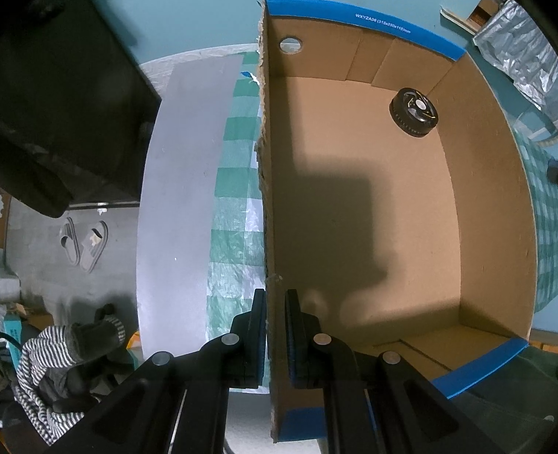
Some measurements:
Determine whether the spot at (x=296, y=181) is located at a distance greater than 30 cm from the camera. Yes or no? no
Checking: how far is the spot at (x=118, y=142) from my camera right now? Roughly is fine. 57 cm
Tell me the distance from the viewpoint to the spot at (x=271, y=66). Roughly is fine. 20 cm
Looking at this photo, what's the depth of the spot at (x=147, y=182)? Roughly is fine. 20 cm
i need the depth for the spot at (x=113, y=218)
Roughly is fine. 89 cm
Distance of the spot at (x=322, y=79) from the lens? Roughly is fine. 22 cm
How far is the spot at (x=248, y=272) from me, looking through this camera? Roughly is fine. 19 cm
